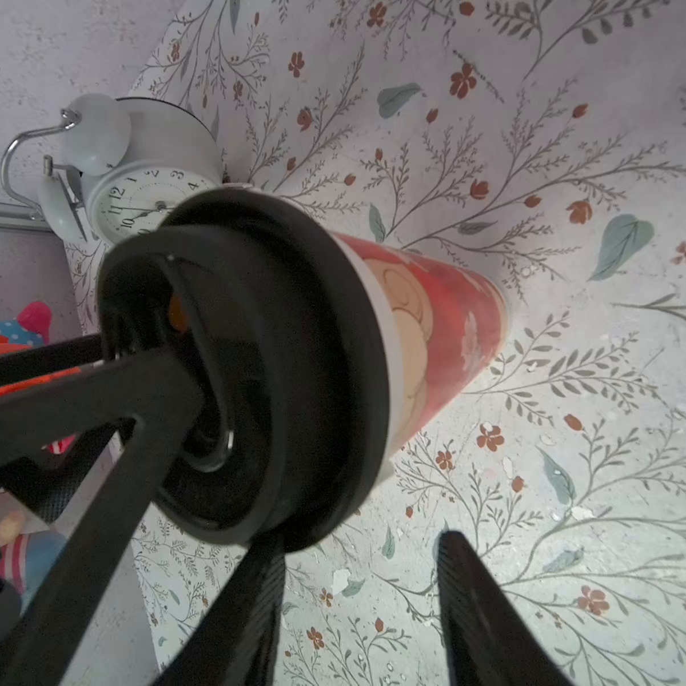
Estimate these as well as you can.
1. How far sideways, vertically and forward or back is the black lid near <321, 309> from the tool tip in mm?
Left by 9 millimeters, up by 56 millimeters, forward by 14 millimeters
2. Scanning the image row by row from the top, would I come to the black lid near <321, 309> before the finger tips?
Yes
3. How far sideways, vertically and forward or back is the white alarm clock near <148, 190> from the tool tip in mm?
Left by 165 millimeters, up by 50 millimeters, forward by 244 millimeters
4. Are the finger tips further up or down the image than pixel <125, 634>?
Up
